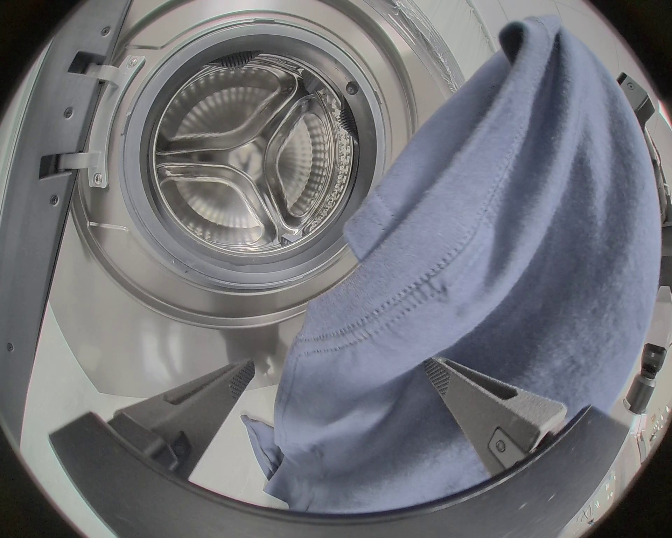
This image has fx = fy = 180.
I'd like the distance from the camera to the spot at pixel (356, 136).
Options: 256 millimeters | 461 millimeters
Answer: 256 millimeters
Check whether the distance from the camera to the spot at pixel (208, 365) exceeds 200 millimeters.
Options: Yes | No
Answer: Yes
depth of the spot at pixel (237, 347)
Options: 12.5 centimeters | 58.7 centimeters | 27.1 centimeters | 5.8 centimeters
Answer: 27.1 centimeters
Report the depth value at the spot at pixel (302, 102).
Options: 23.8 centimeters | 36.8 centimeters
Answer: 36.8 centimeters
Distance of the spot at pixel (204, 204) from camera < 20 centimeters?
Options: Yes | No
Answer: No
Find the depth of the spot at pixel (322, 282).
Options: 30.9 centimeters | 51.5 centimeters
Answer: 30.9 centimeters
